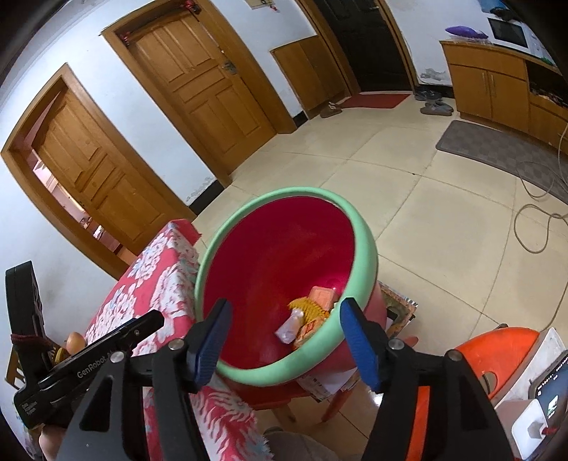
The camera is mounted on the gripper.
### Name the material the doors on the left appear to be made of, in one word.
Wood

### Please give distance of the pale crumpled wrapper at pixel (289, 328) from the small orange packet at pixel (322, 297). [centimetres]
8.5 cm

### Measure the straight-line distance from the orange-yellow wrapper at pixel (309, 312) to the point at pixel (284, 394). [centimetres]
15.7 cm

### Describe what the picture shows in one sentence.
A black gripper is held over a dark red tub with a pale green rim that holds a few small packets, in a tiled room with several doors.

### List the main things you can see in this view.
A round tub with a few small packets in it, a floral cloth, wooden doors, a cabinet, a dark mat, footwear and black gripper parts.

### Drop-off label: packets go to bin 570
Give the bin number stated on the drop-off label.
Bin 570

